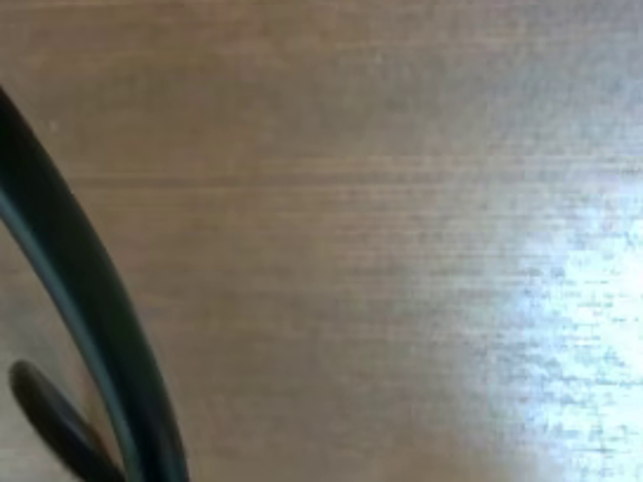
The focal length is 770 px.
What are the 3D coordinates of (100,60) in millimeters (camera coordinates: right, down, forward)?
(-53, -43, 178)

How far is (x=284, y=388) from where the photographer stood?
0.228m

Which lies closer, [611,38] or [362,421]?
[611,38]

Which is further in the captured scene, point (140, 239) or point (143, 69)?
point (140, 239)

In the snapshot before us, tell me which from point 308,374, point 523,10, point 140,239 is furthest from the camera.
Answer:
point 308,374

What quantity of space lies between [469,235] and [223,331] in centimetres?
7.1

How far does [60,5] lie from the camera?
6.74 inches

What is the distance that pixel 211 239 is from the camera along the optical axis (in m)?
0.203

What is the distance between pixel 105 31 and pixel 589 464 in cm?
18.7

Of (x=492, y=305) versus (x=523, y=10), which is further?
(x=492, y=305)

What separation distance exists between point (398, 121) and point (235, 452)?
117 millimetres

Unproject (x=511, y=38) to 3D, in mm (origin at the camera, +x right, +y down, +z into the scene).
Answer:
(41, -44, 182)

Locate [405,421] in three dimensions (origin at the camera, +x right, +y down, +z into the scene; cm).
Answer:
(2.4, 5.4, 23.5)

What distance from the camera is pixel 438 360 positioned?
0.735 ft

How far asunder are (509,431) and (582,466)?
27mm

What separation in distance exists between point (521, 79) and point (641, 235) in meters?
0.053

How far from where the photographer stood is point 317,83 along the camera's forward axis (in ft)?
0.604

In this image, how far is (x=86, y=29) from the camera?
174mm

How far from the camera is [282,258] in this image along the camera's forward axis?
206 mm

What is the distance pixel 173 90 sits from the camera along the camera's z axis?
0.599 feet

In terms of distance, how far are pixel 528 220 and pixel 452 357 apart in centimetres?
4.5

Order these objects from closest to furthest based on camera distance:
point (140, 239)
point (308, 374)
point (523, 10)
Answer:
point (523, 10) < point (140, 239) < point (308, 374)

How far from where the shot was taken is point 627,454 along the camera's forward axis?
0.797 feet
